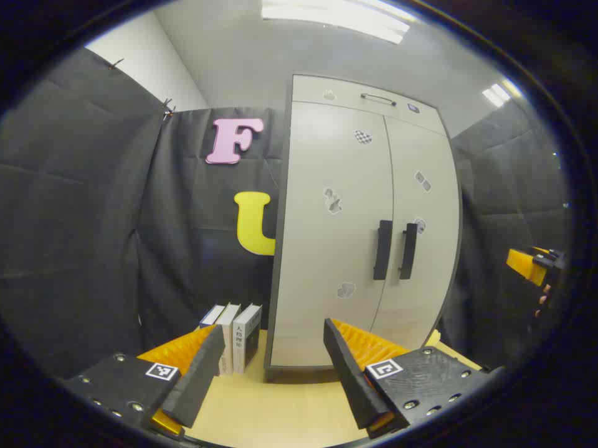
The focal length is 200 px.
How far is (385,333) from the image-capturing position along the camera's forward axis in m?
0.468

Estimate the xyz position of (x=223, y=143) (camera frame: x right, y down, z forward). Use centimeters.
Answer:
(-44.1, -55.9, 104.9)

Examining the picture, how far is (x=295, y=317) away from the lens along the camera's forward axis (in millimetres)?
434

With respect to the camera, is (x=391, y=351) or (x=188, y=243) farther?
(x=188, y=243)

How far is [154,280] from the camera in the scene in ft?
2.669

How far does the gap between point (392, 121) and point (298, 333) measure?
74.9 cm

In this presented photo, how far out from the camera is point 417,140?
520mm

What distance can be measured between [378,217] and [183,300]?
103.7cm

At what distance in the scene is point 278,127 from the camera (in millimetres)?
1130

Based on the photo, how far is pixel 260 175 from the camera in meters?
1.052

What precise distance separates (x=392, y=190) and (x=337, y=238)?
211mm

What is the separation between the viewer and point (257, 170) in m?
1.054

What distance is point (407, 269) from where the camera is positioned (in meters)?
0.430

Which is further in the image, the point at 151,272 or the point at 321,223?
the point at 151,272

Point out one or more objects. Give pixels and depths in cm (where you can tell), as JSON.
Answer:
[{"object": "shoe cabinet", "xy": [366, 211], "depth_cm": 46.8}, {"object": "wooden tabletop", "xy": [280, 416]}, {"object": "small handle", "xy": [377, 98], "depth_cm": 51.4}]

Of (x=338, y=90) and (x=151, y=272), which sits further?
(x=151, y=272)

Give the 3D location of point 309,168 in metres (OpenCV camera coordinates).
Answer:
(0.027, -0.150, 0.458)

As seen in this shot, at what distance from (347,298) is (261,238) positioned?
2.078 ft
